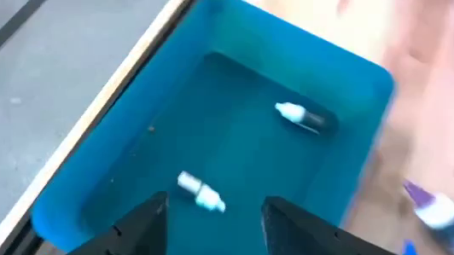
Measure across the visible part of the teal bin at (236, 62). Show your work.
Actual span ≈ 19.3 cm
Edges: (117, 98), (335, 224)
Span in the image = √((335 − 117)² + (224 − 98)²) = 252 px
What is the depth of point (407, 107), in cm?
30.4
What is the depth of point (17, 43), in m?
1.316
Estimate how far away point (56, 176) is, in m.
0.202
